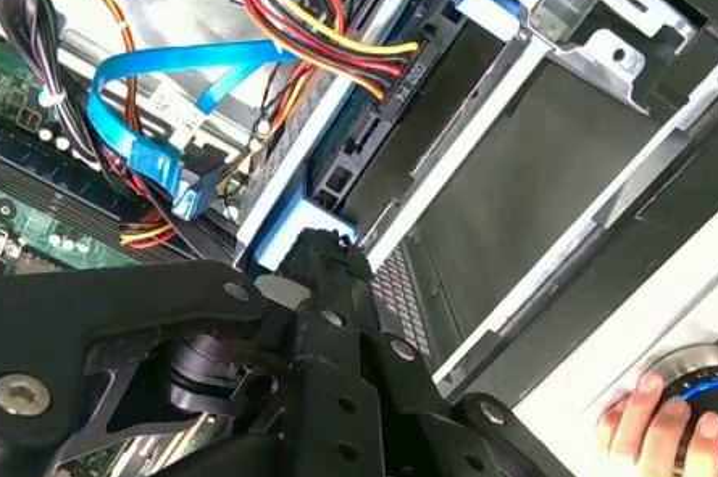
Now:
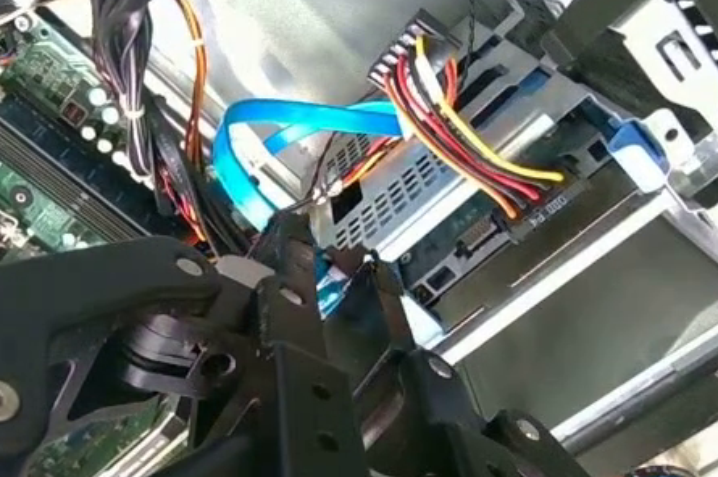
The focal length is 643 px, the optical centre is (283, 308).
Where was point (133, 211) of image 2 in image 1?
[101, 201]
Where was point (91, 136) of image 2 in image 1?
[48, 136]
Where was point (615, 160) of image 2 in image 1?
[468, 17]
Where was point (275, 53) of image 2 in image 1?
[203, 21]
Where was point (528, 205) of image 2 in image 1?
[392, 82]
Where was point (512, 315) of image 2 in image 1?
[421, 202]
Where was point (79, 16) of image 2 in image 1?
hidden
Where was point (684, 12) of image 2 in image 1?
out of view
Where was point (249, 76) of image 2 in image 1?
hidden
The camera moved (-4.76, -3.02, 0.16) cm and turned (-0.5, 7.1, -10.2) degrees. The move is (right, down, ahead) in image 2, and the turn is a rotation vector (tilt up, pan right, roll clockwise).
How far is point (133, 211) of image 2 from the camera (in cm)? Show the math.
Match in image 1: (101, 201)
Lens distortion: small
With the camera's turn undone = (101, 201) rotated by (0.5, -7.1, 10.2) degrees = (35, 151)
Parallax in x = 35 - 133 = -98 px
Pixels from centre = 35 - 283 = -248 px
Depth = (focal length · move right - pixels from centre · move ahead) / parallax = (643 · (-4.76) - (-248) · 0.16) / (-98) = (-3060.68 - (-39.68)) / (-98) = -3021 / (-98) = 30.8 cm
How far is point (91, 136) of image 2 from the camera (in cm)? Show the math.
Match in image 1: (48, 136)
Lens distortion: small
With the camera's turn undone = (48, 136) rotated by (0.5, -7.1, 10.2) degrees = (-10, 72)
Parallax in x = -10 - 91 = -101 px
Pixels from centre = -10 - 283 = -293 px
Depth = (focal length · move right - pixels from centre · move ahead) / parallax = (643 · (-4.76) - (-293) · 0.16) / (-101) = (-3060.68 - (-46.88)) / (-101) = -3013.8 / (-101) = 29.8 cm
